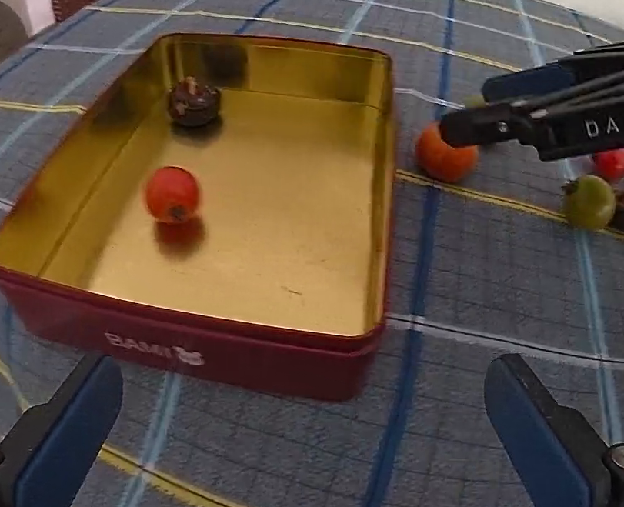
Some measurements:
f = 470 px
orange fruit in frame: true
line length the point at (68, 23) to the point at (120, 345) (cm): 44.9
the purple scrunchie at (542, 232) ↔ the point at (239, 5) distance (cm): not visible
